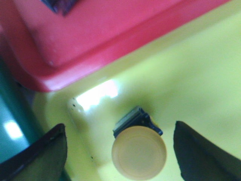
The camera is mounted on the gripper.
For the fingertips to be even with the yellow button at (139, 152), the arm must advance 0.7 centimetres.
To grasp the yellow button at (139, 152), the jaws have to slide right.
The along-axis distance from the fingertips to the yellow tray at (196, 75) works out to 9.2 centimetres.
I can touch the red tray at (75, 34) with my fingertips by moving 5.1 centimetres left, 5.3 centimetres up and 10.9 centimetres forward.
Measured left/right from the fingertips, the yellow tray at (196, 75) sits 7.7 centimetres right.
The tool-frame vertical offset from the gripper line to the yellow tray at (196, 75) comes out to 1.2 centimetres up.
